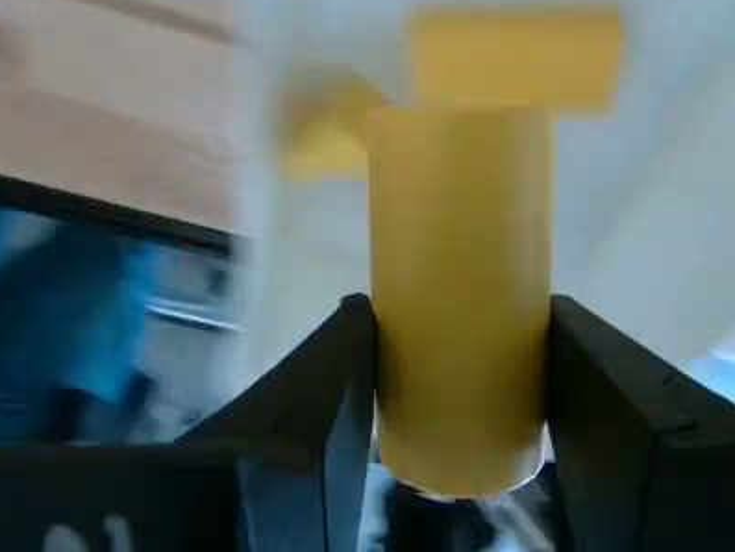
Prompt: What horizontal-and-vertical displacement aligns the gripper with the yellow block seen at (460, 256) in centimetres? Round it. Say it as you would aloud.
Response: right: zero centimetres / up: two centimetres

